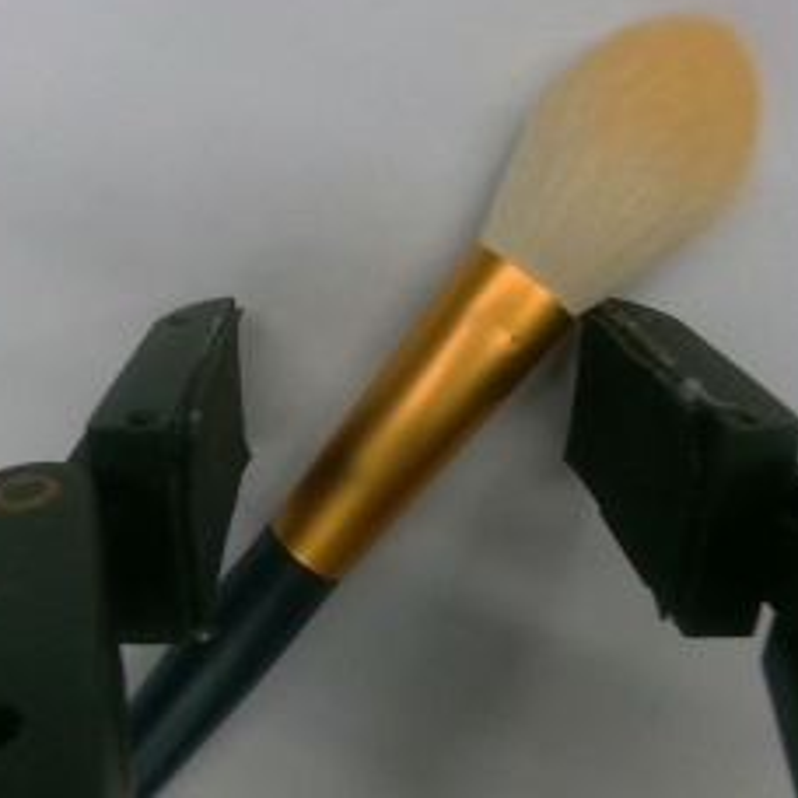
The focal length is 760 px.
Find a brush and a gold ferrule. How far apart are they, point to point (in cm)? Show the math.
Brush: at (628, 166), depth ≈ 8.1 cm
Gold ferrule: at (495, 320), depth ≈ 8.8 cm
Offset in the image plane ≈ 2.1 cm
Depth offset = 8.8 - 8.1 = 0.7 cm
Total distance = √(offset in the image plane² + depth offset²) = √(2.1² + 0.7²) = 2.2 cm
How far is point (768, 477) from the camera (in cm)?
6.9
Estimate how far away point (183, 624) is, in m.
0.075
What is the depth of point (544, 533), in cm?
11.3
